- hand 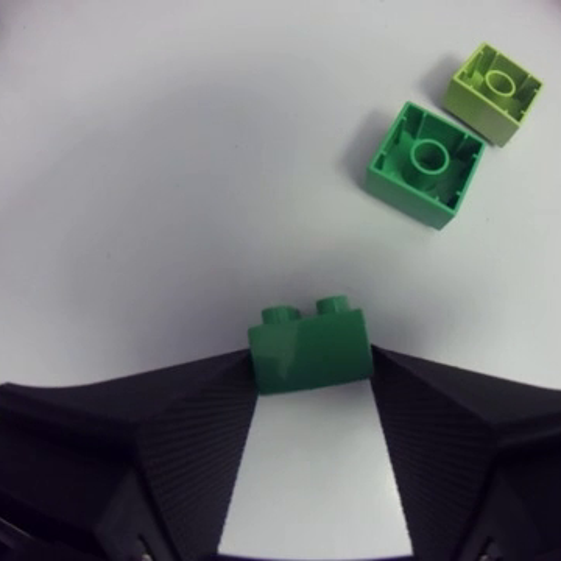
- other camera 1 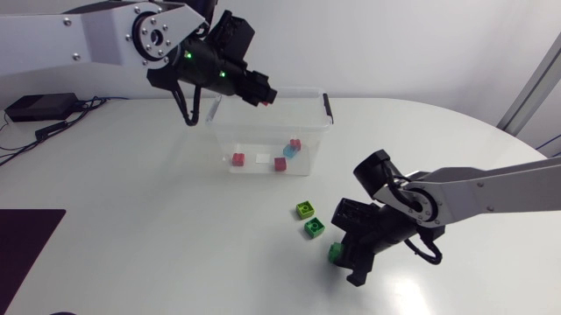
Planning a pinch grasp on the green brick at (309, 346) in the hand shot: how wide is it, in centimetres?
2.5 centimeters
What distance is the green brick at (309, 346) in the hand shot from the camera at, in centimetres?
11.8 centimeters
